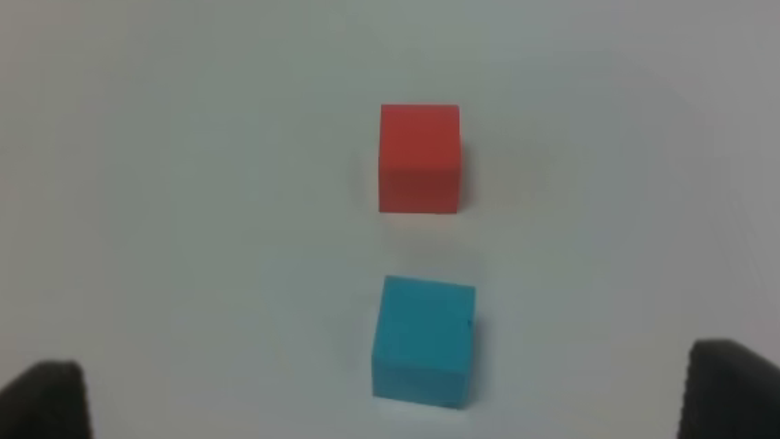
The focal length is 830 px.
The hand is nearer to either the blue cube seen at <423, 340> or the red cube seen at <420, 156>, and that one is the blue cube.
